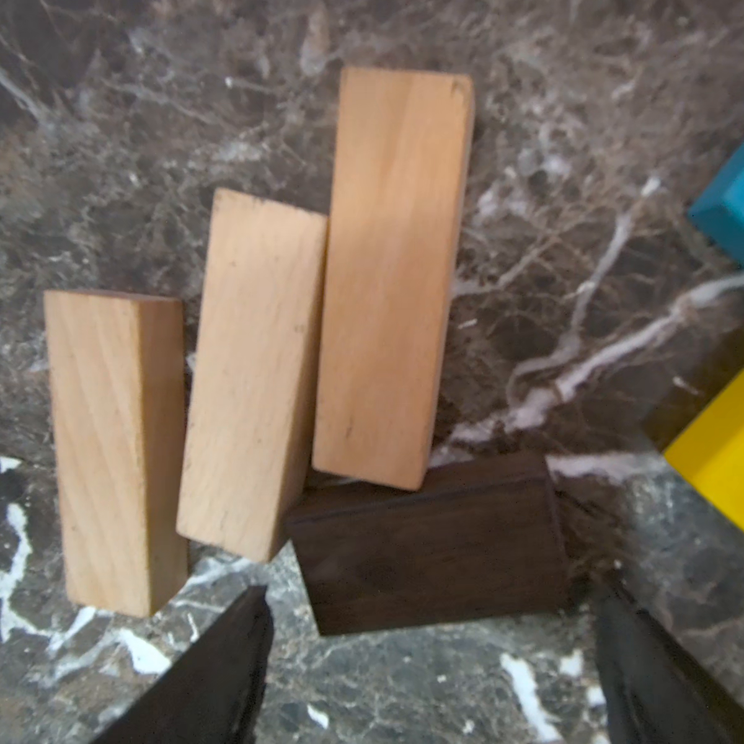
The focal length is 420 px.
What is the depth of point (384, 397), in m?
0.086
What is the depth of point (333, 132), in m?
0.092
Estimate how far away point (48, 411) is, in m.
0.117
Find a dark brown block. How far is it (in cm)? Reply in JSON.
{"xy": [430, 544], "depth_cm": 9.0}
